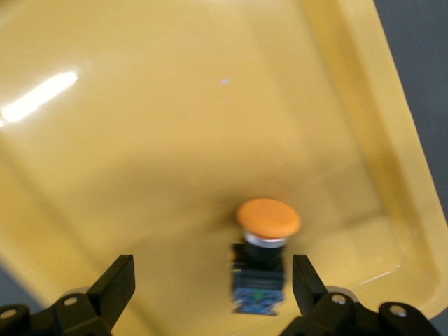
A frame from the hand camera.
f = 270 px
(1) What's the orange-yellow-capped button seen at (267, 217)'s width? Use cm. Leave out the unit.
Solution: 3.9
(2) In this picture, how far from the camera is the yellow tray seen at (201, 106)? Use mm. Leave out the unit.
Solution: 170
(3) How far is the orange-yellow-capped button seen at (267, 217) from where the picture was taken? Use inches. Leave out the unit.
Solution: 6.6
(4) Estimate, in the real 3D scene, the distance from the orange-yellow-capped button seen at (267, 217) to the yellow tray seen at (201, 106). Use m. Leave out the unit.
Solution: 0.080
